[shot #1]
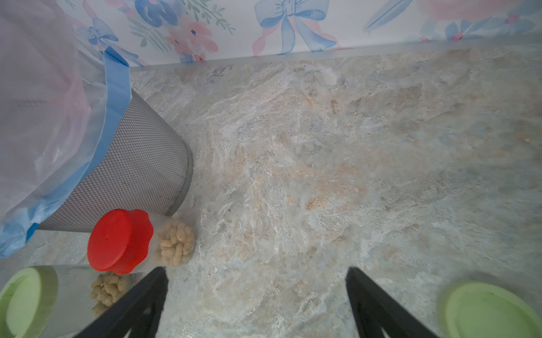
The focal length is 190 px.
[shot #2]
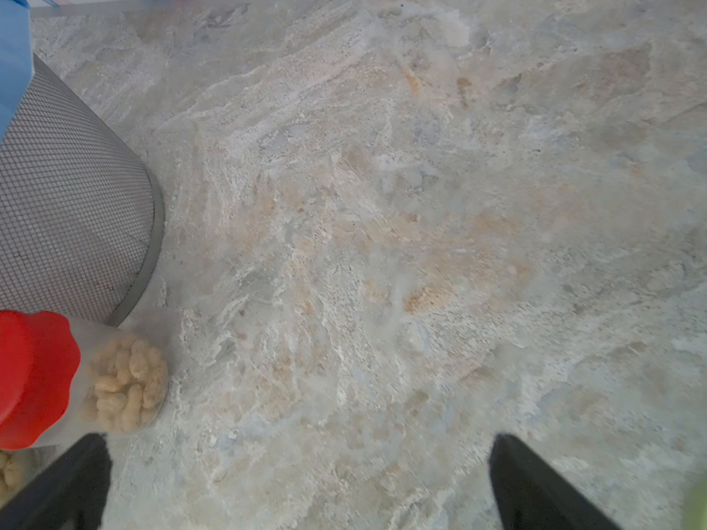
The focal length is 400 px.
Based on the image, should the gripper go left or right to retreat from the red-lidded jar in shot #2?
right
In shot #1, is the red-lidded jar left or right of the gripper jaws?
left
